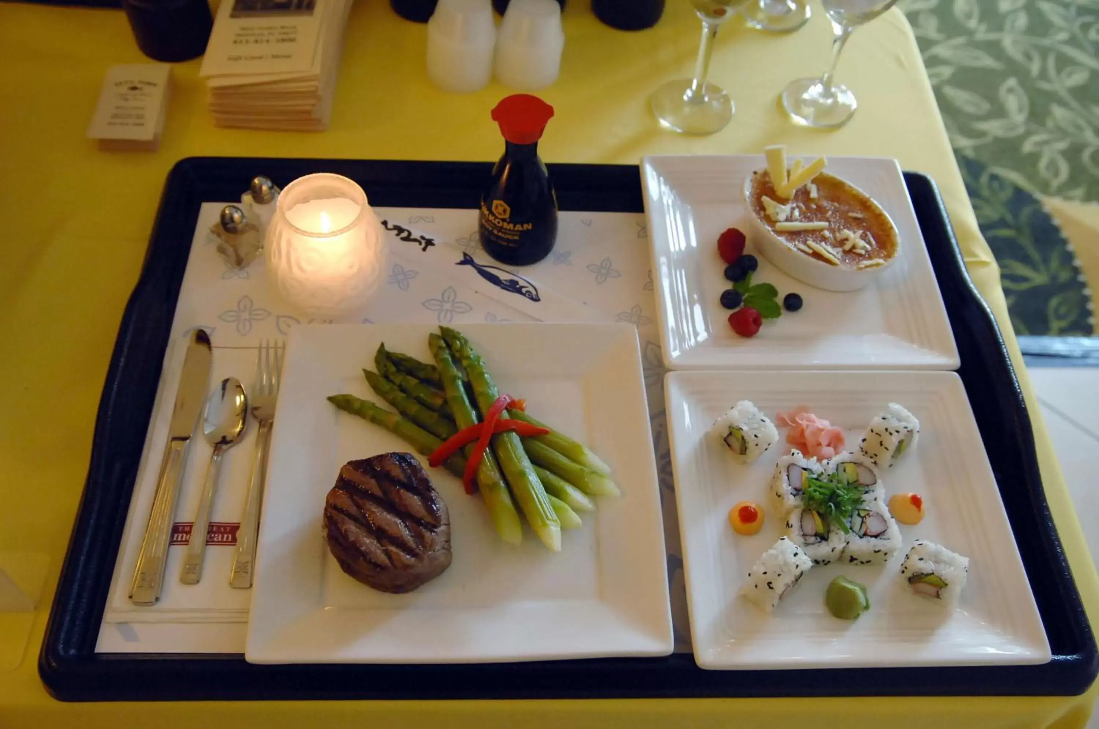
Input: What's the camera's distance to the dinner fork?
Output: 30.4 in
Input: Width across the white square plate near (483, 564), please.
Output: 10.2 in
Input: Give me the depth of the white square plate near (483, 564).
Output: 29.0 in
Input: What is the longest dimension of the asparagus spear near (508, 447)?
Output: 6.5 in
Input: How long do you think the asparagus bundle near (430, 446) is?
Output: 7.6 in
